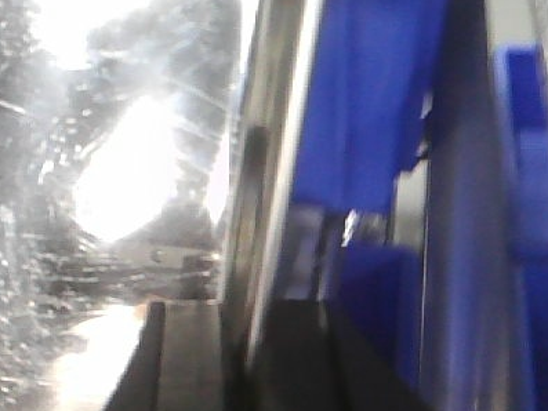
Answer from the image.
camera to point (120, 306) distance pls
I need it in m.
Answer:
In this image, the depth of point (120, 306) is roughly 0.148 meters.
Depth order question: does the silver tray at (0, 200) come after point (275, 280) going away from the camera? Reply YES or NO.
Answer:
YES.
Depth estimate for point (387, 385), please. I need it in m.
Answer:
Point (387, 385) sits 0.090 meters from the camera.
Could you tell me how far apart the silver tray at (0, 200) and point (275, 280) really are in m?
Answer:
The distance separating the silver tray at (0, 200) and point (275, 280) is roughly 0.075 meters.
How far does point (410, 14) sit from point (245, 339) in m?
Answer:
Measured point to point, point (245, 339) and point (410, 14) are 0.220 meters apart.
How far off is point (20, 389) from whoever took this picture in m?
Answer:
Relative to the camera, point (20, 389) sits at a depth of 0.147 meters.
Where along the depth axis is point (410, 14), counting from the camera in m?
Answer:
Point (410, 14) has a depth from the camera of 0.290 meters.
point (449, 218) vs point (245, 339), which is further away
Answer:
Between point (449, 218) and point (245, 339), the more distant from the lens is point (449, 218).
